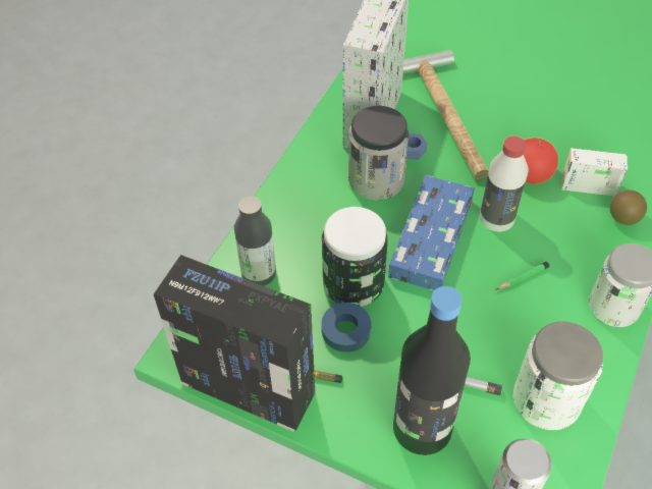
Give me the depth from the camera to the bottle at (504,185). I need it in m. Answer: 1.18 m
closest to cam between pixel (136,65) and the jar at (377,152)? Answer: The jar at (377,152)
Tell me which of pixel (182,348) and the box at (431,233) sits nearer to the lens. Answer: Pixel (182,348)
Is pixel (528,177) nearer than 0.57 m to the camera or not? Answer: No
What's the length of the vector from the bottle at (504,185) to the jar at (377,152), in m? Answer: 0.19 m
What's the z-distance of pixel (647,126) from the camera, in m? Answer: 1.39 m
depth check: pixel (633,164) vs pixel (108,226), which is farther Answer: Pixel (108,226)
